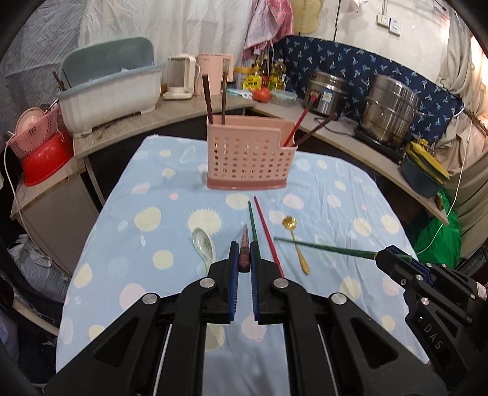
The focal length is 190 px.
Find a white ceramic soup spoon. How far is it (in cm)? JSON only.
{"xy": [203, 246], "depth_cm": 29.3}
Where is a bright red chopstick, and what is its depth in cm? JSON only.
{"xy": [266, 229], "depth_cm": 33.4}
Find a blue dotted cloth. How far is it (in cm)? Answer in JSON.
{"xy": [101, 243], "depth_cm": 25.1}
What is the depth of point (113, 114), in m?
0.476
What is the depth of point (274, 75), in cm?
101.7
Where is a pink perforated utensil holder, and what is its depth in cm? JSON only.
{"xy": [247, 158], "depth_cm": 36.7}
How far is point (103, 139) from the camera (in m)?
0.417
